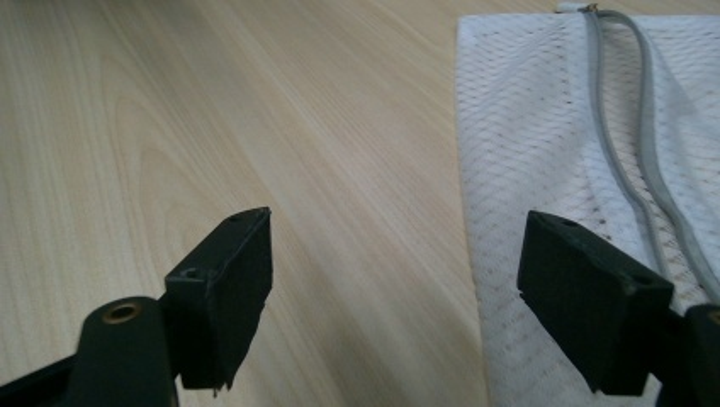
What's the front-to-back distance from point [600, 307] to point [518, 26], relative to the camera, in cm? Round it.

Approximately 14cm.

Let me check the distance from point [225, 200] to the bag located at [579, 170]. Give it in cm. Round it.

Approximately 15cm.

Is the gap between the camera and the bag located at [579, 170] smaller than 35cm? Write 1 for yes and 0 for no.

1

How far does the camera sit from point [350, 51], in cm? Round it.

Approximately 21cm.

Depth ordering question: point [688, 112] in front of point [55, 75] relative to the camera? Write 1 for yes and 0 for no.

1

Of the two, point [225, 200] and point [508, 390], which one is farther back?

Point [225, 200].

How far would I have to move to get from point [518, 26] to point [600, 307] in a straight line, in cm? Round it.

Approximately 19cm.

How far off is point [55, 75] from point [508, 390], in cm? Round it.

Approximately 26cm.

